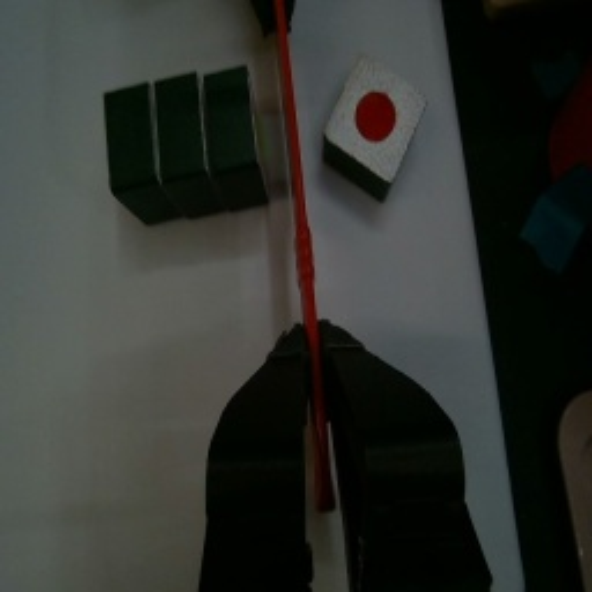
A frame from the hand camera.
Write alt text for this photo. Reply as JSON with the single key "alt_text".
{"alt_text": "A black gripper holds a thin red stick above a white surface, with three dark green blocks in a row on the left and a block with a red dot on its white top on the right."}
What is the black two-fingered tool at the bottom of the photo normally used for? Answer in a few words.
Gripping and holding objects
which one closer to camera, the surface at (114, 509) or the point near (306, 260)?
The point near (306, 260).
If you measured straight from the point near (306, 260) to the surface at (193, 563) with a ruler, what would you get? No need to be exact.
12 cm.
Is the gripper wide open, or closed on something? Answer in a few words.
Closed on a thin red stick
